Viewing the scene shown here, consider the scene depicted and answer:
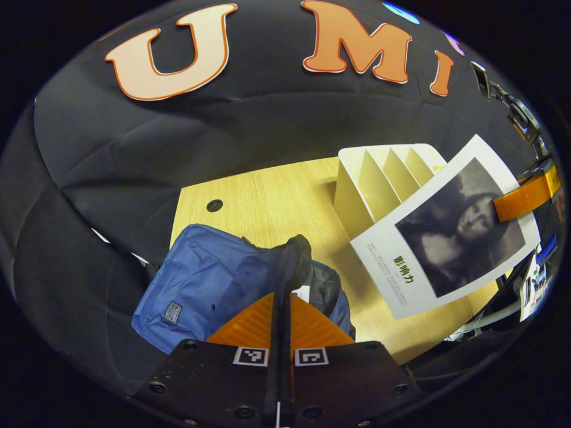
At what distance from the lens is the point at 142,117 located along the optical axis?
1.084ft

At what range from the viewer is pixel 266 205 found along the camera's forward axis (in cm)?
58.5

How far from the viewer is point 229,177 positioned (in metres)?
0.68

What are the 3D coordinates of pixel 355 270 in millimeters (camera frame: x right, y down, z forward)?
(174, 157, 428)

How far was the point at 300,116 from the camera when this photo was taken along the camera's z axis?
48.5 centimetres

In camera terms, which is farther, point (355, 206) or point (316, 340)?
point (355, 206)

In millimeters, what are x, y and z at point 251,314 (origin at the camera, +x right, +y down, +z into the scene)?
(-21, 72, 103)

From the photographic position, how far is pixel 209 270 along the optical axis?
0.33m

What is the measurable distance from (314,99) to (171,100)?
378 millimetres

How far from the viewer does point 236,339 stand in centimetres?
7.6

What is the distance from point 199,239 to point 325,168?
1.713 ft

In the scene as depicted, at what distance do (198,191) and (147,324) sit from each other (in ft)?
1.77

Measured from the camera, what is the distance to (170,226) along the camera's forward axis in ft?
2.31

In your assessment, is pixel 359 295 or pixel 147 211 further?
pixel 147 211

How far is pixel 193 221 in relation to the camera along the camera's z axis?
1.853 feet

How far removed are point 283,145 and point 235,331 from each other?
1.959 ft

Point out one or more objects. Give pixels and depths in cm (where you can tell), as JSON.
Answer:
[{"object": "schoolbag", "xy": [206, 283], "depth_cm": 31.0}, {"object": "white book", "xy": [448, 228]}, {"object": "wooden table", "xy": [265, 202], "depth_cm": 59.3}]

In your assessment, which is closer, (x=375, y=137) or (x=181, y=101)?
(x=181, y=101)
